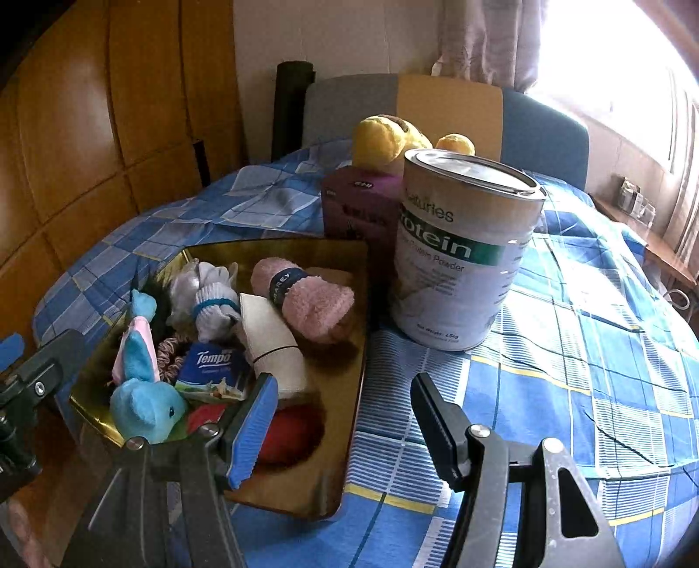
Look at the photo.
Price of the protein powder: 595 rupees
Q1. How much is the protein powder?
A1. The protein powder costs 595 rupees.

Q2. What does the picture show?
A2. Robot grippers are in front of a bed with a blue checked cover, holding a gold tray of soft toys and small items beside a large protein powder tin.

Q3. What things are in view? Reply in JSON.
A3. ["bed", "blue checked bedspread", "gold tray", "soft toys", "tissue pack", "rolled pink cloth", "rolled beige cloth", "protein powder tin", "dark purple box", "yellow plush toy", "headboard", "curtain", "window", "black grippers"]

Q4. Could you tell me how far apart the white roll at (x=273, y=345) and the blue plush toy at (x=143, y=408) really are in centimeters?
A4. 11.5 centimeters

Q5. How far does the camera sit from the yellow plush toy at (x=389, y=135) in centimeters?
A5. 23.0 centimeters

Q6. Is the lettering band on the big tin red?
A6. No, the band on the big tin is green.

